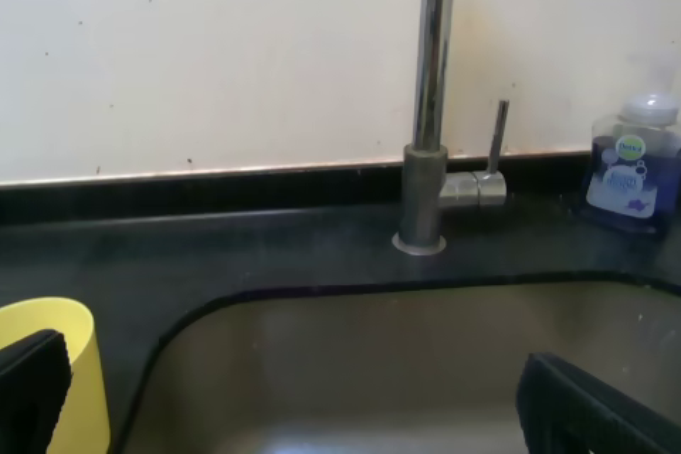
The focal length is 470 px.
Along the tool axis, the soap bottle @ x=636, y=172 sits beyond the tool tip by 31.4 centimetres.
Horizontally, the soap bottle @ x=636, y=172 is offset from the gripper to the right.
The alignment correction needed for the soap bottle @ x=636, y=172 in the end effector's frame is 30.3 centimetres right and 9.6 centimetres down.
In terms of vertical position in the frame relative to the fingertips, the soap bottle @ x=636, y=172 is further up.
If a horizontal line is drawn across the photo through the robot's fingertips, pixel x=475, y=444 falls below it.
